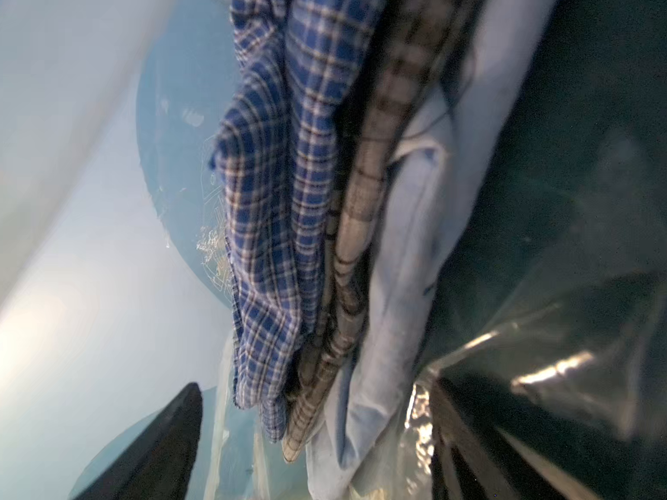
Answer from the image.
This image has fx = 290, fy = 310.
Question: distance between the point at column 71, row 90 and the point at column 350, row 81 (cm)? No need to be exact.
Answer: Straight line: 48 centimetres.

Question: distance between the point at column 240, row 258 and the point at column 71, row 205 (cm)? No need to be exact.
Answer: Straight line: 47 centimetres.

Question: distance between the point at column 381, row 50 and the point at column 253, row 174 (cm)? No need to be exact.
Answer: Straight line: 4 centimetres.

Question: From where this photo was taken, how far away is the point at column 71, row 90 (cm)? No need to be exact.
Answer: 35 centimetres, roughly.

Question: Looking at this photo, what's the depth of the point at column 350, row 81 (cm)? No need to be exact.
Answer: I'd estimate 7 centimetres.

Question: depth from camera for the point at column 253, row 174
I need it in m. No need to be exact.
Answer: Around 0.08 metres.

